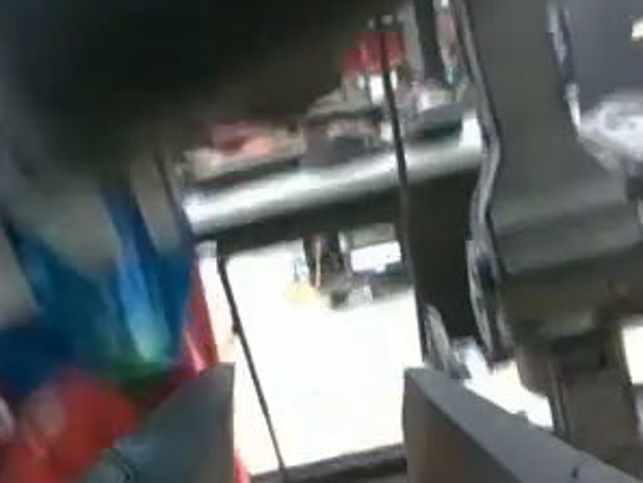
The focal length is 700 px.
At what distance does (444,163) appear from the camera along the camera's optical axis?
0.769 metres

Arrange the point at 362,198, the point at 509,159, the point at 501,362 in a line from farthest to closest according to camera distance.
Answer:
1. the point at 362,198
2. the point at 501,362
3. the point at 509,159

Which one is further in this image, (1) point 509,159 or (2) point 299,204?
(2) point 299,204

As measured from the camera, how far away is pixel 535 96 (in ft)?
1.205

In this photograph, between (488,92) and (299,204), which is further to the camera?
(299,204)

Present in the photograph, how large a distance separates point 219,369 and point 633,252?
30.0 cm

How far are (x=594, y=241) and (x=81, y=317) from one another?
0.956ft

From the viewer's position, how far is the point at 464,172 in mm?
762

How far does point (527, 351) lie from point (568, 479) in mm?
327

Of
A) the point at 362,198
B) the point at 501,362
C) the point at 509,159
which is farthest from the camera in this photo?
the point at 362,198

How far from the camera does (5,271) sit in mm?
116

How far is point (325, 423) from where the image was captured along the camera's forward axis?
504 millimetres

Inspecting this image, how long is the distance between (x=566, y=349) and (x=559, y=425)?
0.041 meters

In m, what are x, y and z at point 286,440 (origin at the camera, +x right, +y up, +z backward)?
(-0.026, -0.140, -0.487)

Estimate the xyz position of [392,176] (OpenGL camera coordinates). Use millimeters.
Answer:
(76, 71, -796)

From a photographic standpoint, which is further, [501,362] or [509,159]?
[501,362]

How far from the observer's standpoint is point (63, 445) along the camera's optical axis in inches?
4.82

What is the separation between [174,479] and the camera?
6.6 centimetres

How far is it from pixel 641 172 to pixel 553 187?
360 millimetres

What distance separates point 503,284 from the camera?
1.168ft

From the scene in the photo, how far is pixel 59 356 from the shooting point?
119 millimetres

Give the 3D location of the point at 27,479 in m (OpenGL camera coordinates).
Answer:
(-0.054, -0.044, -0.122)

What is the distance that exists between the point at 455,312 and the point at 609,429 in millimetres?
355
